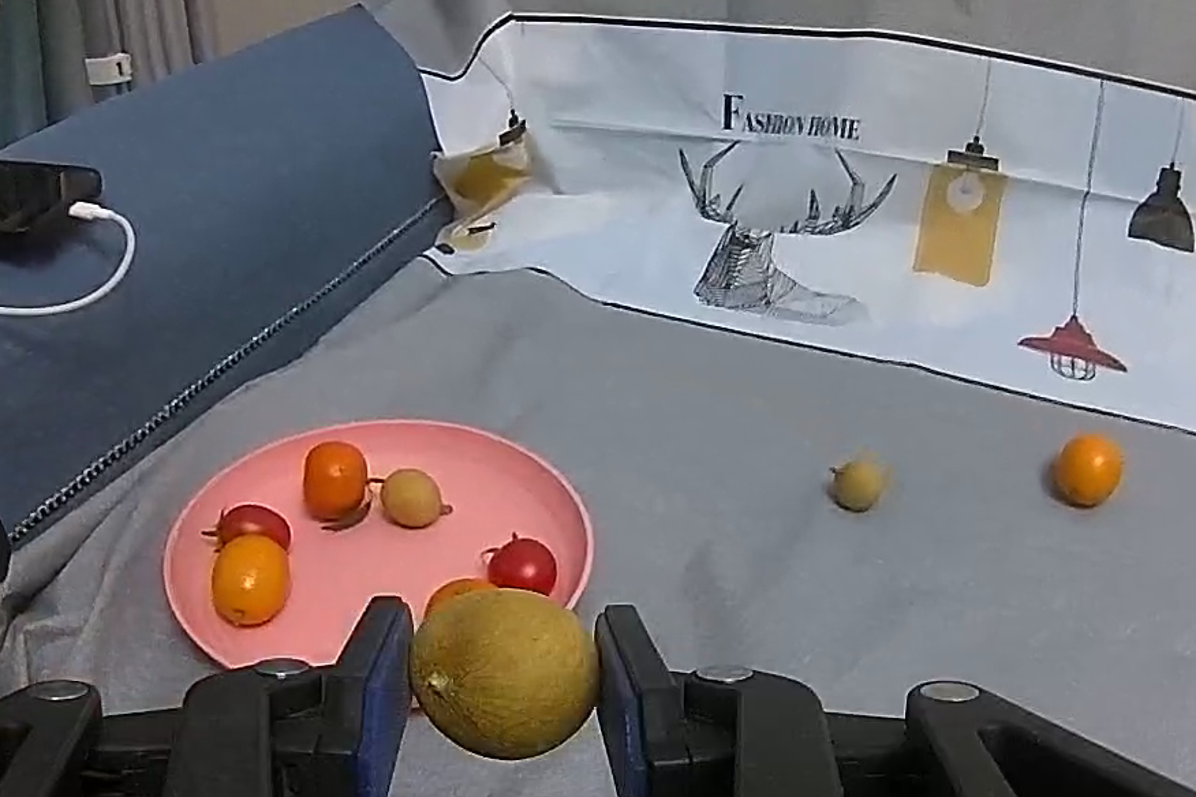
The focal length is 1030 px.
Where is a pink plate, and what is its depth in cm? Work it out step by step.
Position in the image: (497, 486)
Endpoints: (166, 585), (570, 485)
Span in pixels = √((570 - 166)² + (585 - 485)²) = 416 px
Physical span ≈ 19.8 cm
Distance from the camera = focal length · physical span / span in pixels = 1030 · 19.8 / 416 = 49.0 cm
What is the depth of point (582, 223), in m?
0.798
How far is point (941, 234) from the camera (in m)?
0.723
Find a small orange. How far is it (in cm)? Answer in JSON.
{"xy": [1088, 467], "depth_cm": 48.7}
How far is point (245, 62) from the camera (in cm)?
71.8
